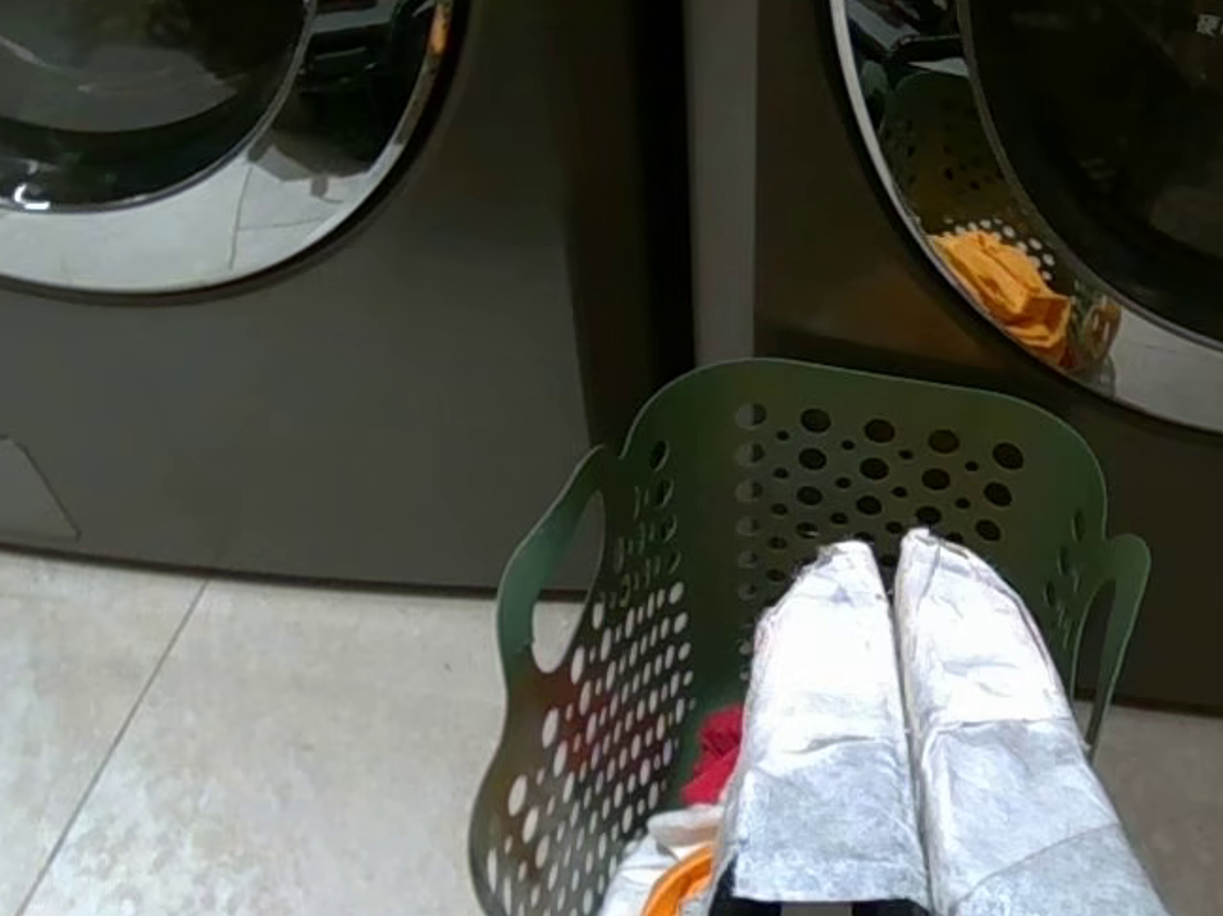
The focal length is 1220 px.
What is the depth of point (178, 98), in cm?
67.6
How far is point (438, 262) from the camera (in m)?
0.74
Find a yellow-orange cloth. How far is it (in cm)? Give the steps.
Pixel: (988, 261)
Opposite edges: (958, 231), (1065, 345)
Size in pixels = √((1065 − 958)² + (345 − 231)²) = 156 px
Real size ≈ 9.0 cm
Distance from the camera = focal length × real size ÷ size in pixels = 1220 × 9.0 ÷ 156 = 70.4 cm
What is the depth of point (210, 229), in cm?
71.6
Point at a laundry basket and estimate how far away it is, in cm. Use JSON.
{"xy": [788, 458], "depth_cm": 77.8}
